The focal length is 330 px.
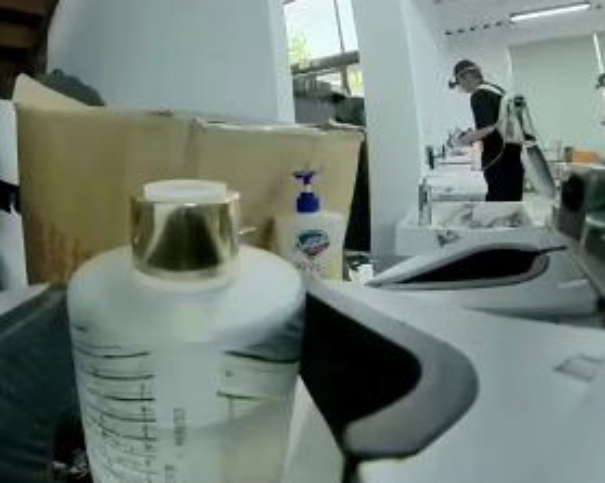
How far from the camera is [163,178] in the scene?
32.3 cm

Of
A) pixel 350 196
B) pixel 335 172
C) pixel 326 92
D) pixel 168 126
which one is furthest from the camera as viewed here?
pixel 326 92

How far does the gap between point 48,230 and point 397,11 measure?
64.45 inches

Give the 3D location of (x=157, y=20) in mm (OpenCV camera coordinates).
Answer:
(-504, -818, 946)

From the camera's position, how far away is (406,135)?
1.517 m

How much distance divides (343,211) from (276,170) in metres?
0.315

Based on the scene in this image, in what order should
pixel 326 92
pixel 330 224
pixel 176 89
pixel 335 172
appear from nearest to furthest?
pixel 330 224, pixel 335 172, pixel 176 89, pixel 326 92

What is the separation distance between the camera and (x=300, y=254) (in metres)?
0.452

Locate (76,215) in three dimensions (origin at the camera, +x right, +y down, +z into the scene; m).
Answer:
(-0.304, -0.019, 0.385)

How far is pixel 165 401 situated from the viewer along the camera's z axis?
0.070 meters

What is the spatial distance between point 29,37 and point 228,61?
146.8 centimetres

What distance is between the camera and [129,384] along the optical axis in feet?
0.222

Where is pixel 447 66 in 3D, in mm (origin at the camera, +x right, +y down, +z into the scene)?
(2849, -2932, 5603)

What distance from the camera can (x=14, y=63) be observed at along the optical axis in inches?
48.82

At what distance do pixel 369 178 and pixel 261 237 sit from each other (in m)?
1.293

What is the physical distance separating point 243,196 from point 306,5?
713.8cm

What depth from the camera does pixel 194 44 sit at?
906mm

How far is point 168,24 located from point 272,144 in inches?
36.45

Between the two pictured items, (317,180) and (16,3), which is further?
(16,3)

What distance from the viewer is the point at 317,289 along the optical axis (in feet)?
0.304

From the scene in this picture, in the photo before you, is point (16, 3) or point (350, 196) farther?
point (16, 3)

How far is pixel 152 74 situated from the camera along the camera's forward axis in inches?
40.22

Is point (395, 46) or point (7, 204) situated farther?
point (395, 46)
